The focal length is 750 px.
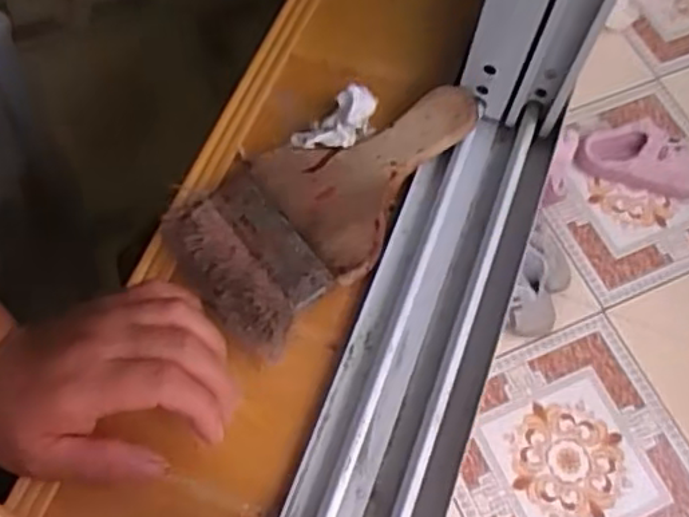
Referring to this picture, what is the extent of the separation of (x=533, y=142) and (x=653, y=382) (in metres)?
1.026

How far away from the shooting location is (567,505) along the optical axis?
1.236 meters

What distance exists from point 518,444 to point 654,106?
788 millimetres

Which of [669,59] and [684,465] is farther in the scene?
[669,59]

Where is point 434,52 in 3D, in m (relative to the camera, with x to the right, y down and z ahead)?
(0.058, -0.133, 0.485)

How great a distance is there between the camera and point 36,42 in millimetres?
1545

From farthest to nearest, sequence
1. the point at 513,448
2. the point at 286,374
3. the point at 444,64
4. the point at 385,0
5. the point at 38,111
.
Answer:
the point at 38,111
the point at 513,448
the point at 385,0
the point at 444,64
the point at 286,374

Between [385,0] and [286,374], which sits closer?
[286,374]

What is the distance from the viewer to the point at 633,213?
147.5 centimetres

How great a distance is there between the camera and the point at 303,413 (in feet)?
1.270

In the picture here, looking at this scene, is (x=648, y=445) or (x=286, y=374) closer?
(x=286, y=374)

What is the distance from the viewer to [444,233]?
1.428 ft

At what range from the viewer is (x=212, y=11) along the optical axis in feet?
5.530

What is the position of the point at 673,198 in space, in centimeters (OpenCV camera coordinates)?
(64.0, -11.6, 147.4)

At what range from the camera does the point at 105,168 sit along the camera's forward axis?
4.973 feet

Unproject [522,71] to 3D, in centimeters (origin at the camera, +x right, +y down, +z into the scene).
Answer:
(10.2, -10.7, 43.3)

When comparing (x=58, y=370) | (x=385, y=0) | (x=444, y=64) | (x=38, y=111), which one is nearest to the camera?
(x=58, y=370)

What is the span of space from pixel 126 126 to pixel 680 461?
1229 mm

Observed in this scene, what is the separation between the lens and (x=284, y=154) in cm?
43.8

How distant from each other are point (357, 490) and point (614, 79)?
144.4 centimetres

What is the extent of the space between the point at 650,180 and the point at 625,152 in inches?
2.88

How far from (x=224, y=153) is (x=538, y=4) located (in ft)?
0.645

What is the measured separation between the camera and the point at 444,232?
17.15 inches
